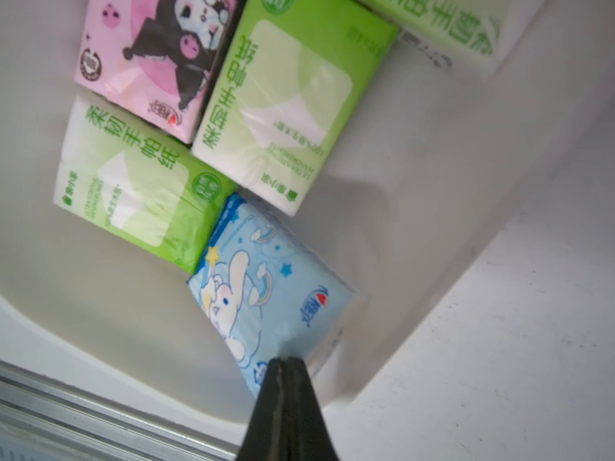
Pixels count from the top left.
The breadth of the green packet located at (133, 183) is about 2 inches.
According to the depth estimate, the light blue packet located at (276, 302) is 4 inches from the camera.
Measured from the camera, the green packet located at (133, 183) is 5 inches away.
